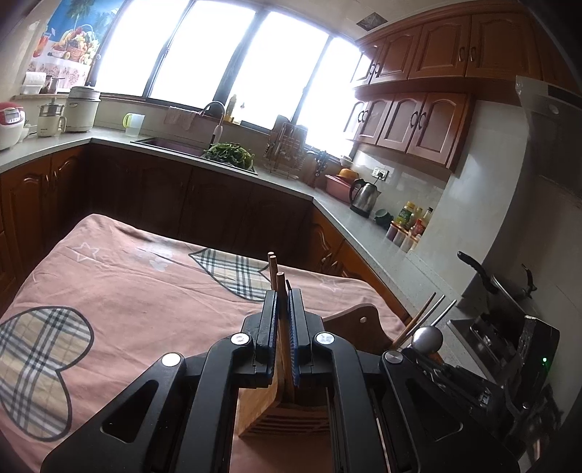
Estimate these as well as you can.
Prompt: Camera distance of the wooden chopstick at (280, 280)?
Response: 12.5 cm

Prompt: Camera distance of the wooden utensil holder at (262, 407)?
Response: 14.6 cm

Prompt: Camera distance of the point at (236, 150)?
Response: 135.4 cm

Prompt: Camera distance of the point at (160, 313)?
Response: 29.1 cm

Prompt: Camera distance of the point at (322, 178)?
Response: 171.3 cm

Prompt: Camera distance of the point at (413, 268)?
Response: 82.1 cm

